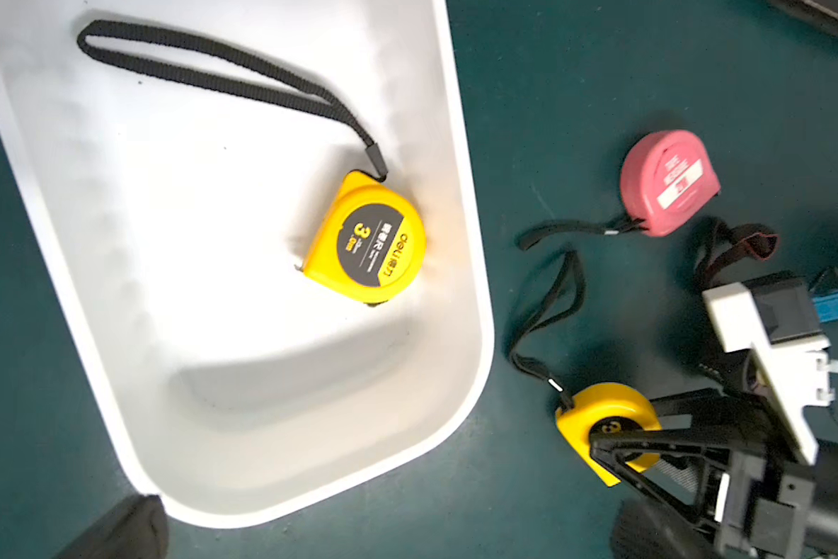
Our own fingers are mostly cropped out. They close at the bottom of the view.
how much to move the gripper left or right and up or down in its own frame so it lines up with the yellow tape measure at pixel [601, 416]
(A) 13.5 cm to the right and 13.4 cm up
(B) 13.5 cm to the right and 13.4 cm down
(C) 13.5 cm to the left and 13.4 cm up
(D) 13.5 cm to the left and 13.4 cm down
B
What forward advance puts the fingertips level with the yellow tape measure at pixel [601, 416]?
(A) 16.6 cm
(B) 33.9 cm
A
